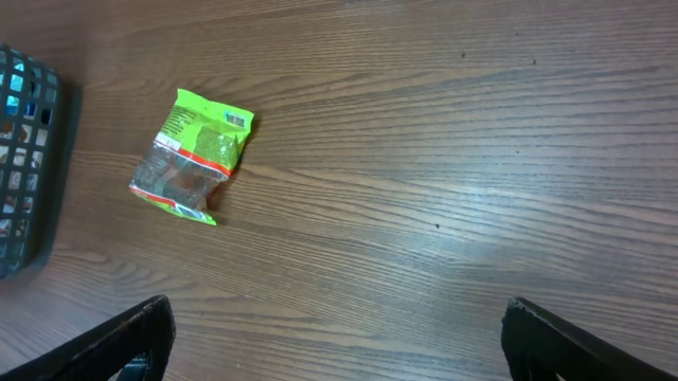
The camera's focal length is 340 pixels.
**Question:** Give the depth of the surface at (163, 112) relative to the camera. No need to be exact.
**Answer:** 0.52m

**Question:** Give the depth of the surface at (593, 110) relative to the camera. No need to be exact.
**Answer:** 0.31m

**Question:** Give the depth of the surface at (442, 186) relative to the camera. No need to be exact.
**Answer:** 0.35m

